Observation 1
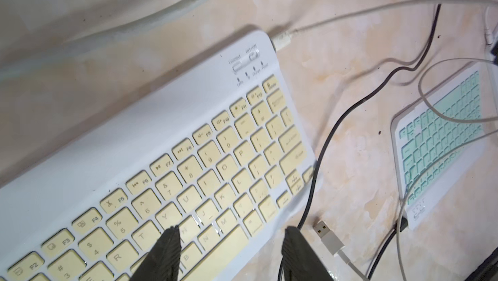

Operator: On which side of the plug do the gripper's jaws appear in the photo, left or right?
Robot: Left.
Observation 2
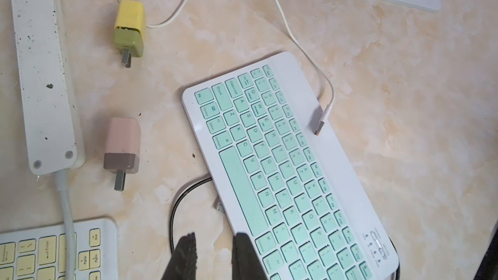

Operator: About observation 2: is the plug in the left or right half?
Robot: Left.
